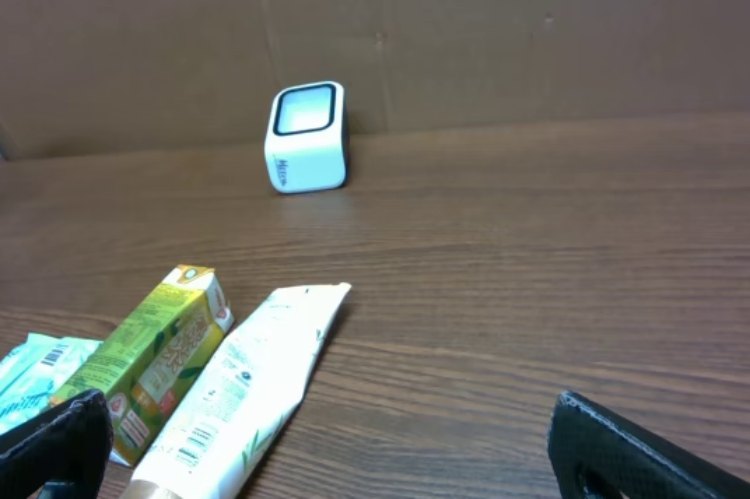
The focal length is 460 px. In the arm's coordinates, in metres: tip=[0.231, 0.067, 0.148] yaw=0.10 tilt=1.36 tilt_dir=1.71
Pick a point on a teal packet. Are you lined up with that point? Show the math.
Teal packet: pixel (6, 400)
Spot straight below the gripper: below the image
Gap right in the image ≈ -0.261 m
Gap up in the image ≈ 0.134 m
Image right, in the arm's axes = (cos(yaw), sin(yaw)) = (cos(0.10), sin(0.10)) = (0.995, 0.100)
Image up, in the arm's axes = (-sin(yaw), cos(yaw)) = (-0.100, 0.995)
Move = gap right * image right + gap up * image up = -0.261 * (0.995, 0.100) + 0.134 * (-0.100, 0.995) = (-0.273, 0.107) m
Target = tip + move = (0.231, 0.067) + (-0.273, 0.107) = (-0.042, 0.174) m
Distance to move = sqrt((-0.273)^2 + 0.107^2) = 0.293 m
Lined up (within 0.02 m)? 0.293 >= 0.02, so no
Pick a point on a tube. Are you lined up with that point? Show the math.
Tube: pixel (242, 399)
Spot straight below the gripper: below the image
Gap right in the image ≈ -0.080 m
Gap up in the image ≈ 0.108 m
Image right, in the arm's axes = (cos(yaw), sin(yaw)) = (cos(0.10), sin(0.10)) = (0.995, 0.100)
Image up, in the arm's axes = (-sin(yaw), cos(yaw)) = (-0.100, 0.995)
Move = gap right * image right + gap up * image up = -0.080 * (0.995, 0.100) + 0.108 * (-0.100, 0.995) = (-0.090, 0.099) m
Target = tip + move = (0.231, 0.067) + (-0.090, 0.099) = (0.141, 0.166) m
Distance to move = sqrt((-0.090)^2 + 0.099^2) = 0.134 m
Lined up (within 0.02 m)? 0.134 >= 0.02, so no
